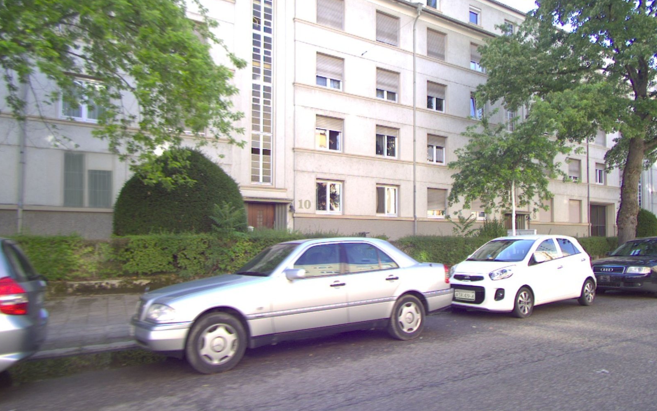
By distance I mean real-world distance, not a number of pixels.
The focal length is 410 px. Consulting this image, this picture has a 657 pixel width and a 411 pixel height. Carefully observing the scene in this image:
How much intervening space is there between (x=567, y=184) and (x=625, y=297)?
24.5 metres

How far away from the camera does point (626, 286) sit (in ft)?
33.7

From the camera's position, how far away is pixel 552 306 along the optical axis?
740cm

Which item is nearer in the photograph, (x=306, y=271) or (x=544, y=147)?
(x=306, y=271)

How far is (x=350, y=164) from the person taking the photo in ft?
68.3

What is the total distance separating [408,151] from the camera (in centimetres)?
2277

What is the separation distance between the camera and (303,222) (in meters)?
19.4

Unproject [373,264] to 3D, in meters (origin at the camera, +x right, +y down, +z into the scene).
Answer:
(0.63, 0.77, 5.50)

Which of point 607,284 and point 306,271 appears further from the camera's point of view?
point 607,284

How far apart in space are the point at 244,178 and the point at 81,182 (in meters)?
6.18

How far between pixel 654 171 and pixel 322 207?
35.2 meters

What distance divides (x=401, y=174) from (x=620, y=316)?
16.5 m

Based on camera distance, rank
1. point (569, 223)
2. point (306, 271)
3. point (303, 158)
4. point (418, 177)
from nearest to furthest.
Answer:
point (306, 271), point (303, 158), point (418, 177), point (569, 223)

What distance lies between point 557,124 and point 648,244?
435 cm

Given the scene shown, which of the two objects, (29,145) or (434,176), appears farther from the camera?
(434,176)

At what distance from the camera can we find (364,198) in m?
21.2

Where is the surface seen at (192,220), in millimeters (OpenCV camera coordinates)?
(-3622, 398, 10924)

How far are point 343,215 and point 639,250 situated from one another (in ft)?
42.1

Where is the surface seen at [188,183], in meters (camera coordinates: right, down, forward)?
(-3.80, -0.58, 11.15)

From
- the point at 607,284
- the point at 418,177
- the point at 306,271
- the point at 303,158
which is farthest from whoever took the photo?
the point at 418,177

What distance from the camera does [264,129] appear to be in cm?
1922

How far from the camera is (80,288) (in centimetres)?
879

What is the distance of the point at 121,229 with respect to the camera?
35.7 feet
